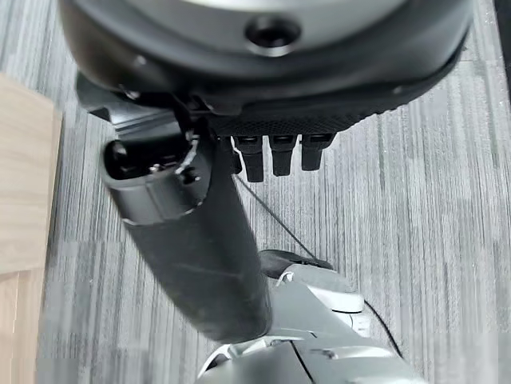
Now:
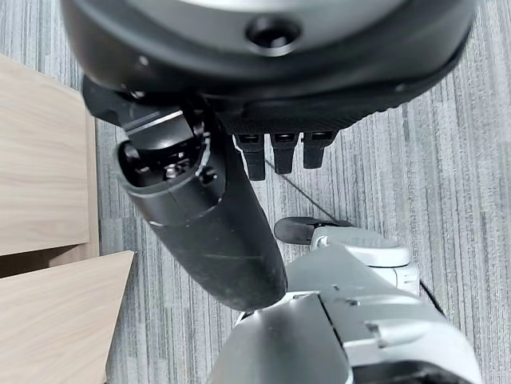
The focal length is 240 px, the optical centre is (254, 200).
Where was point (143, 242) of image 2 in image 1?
[101, 270]
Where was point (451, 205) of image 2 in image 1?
[419, 253]
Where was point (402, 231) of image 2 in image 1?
[376, 275]
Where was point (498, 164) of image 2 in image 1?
[458, 219]
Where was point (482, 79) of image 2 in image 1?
[447, 143]
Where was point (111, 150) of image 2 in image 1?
[77, 162]
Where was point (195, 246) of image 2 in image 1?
on the gripper
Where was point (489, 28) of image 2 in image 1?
[455, 100]
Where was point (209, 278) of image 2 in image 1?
on the gripper
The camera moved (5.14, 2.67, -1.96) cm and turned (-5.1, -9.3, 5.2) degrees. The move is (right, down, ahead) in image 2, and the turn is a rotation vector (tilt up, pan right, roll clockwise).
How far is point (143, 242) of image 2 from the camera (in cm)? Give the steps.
Match in image 1: (101, 270)
Lens distortion: small
Without the rotation = (101, 270) rotated by (5.1, 9.3, -5.2) degrees = (159, 253)
Disparity in x = 159 - 143 = 16 px
Pixels from centre = 159 - 254 = -95 px
Depth = (focal length × move right - pixels from centre × move ahead) / disparity = (240 × 5.14 - (-95) × (-1.96)) / 16 = (1233.6 - 186.2) / 16 = 1047.4 / 16 = 65.5 cm
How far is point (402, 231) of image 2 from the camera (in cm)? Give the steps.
Match in image 1: (376, 275)
Lens distortion: small
Without the rotation = (376, 275) rotated by (5.1, 9.3, -5.2) degrees = (432, 245)
Disparity in x = 432 - 402 = 30 px
Pixels from centre = 432 - 254 = 178 px
Depth = (focal length × move right - pixels from centre × move ahead) / disparity = (240 × 5.14 - 178 × (-1.96)) / 30 = (1233.6 - (-348.88)) / 30 = 1582.48 / 30 = 52.7 cm
